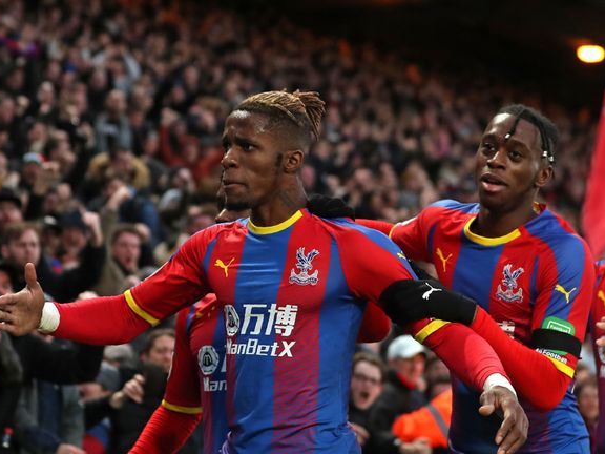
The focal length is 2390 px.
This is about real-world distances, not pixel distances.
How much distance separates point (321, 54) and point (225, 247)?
41.0 meters

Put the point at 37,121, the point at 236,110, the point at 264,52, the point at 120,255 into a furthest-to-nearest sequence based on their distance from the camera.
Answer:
the point at 264,52 > the point at 37,121 > the point at 120,255 > the point at 236,110

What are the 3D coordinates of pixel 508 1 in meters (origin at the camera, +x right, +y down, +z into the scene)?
(4.77, -5.21, 55.18)

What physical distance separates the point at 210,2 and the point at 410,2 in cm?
775

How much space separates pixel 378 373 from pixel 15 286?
2537 millimetres

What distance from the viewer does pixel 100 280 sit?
17462 mm

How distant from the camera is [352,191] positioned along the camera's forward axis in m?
29.2

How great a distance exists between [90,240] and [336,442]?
927cm

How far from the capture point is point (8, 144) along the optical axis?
80.2ft

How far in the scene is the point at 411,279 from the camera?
828cm

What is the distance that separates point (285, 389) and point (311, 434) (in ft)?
0.63

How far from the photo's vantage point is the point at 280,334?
827 cm

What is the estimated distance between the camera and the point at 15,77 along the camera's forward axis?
27.8 metres

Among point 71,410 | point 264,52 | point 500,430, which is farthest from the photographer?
point 264,52

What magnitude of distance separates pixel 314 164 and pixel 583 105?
34.2 metres

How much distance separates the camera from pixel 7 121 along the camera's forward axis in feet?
80.7

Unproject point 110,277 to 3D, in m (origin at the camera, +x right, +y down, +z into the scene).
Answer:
(-1.42, 0.38, 17.73)

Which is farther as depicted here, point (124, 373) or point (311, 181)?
point (311, 181)

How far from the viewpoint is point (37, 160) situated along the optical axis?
21.2 meters

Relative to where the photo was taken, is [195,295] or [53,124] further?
[53,124]

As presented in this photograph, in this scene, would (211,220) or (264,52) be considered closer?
(211,220)

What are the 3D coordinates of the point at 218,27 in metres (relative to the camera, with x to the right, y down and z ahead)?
(-1.59, -3.79, 45.50)

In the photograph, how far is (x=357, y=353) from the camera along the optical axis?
16.5 meters
